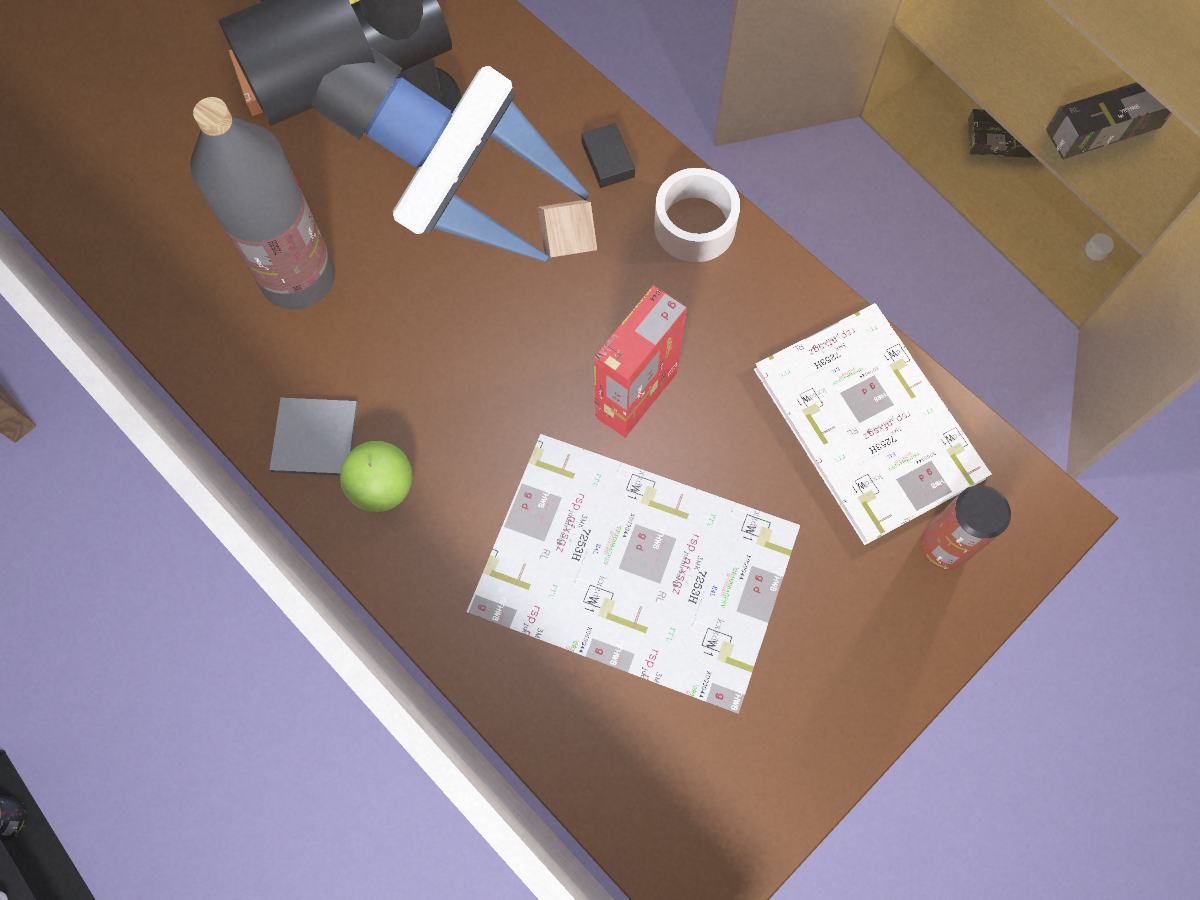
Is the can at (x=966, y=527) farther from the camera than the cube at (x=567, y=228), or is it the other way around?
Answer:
the can
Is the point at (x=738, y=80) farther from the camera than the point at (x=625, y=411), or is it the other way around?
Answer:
the point at (x=738, y=80)
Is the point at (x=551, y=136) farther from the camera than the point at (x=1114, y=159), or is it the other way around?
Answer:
the point at (x=1114, y=159)
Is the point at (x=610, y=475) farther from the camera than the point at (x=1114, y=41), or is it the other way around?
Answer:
the point at (x=1114, y=41)
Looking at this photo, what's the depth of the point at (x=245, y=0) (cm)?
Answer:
146 cm
